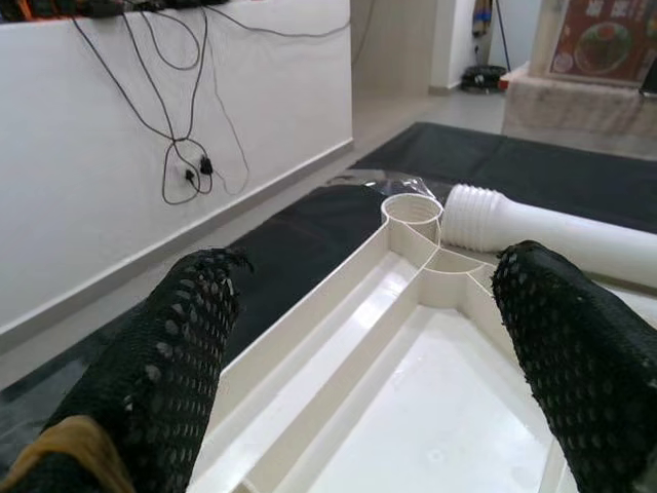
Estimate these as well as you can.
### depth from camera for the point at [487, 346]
28.0 cm

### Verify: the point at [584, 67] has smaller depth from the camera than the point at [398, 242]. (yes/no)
No

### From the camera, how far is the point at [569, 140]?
82.3 cm

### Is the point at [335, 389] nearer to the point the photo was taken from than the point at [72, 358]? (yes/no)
Yes

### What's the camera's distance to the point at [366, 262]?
34.6 cm

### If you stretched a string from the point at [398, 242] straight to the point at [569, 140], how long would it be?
65.2 cm

